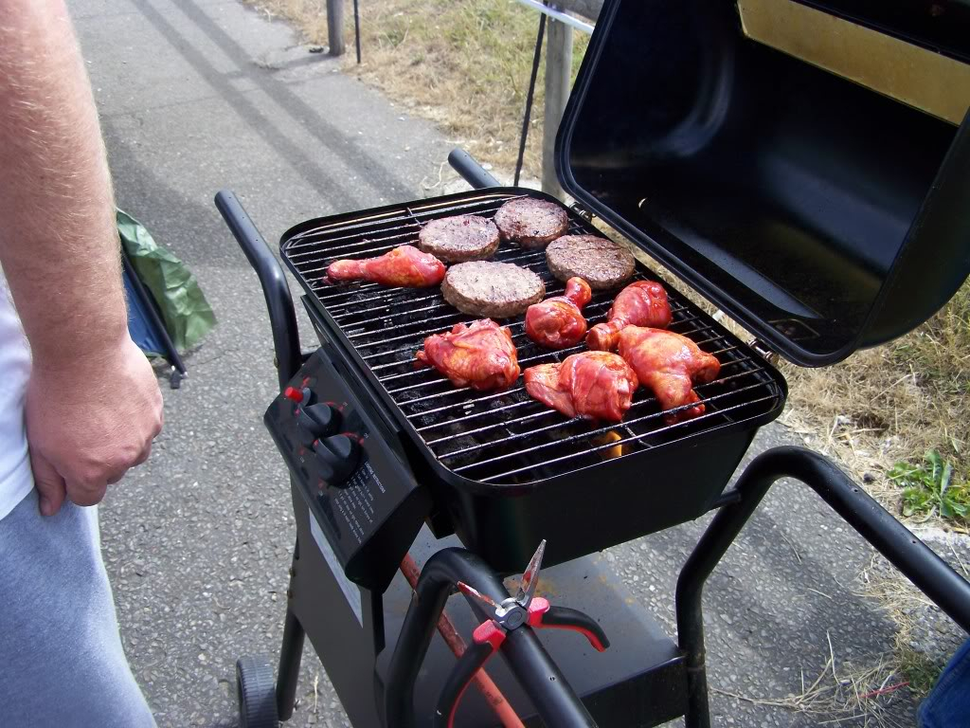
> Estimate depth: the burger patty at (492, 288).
46.4 in.
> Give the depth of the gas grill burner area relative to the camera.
42.4 in.
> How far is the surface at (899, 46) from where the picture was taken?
42.3 in.
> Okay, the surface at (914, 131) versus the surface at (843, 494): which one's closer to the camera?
The surface at (843, 494).
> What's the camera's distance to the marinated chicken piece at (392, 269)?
47.3 in.
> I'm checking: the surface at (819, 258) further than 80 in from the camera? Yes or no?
No.
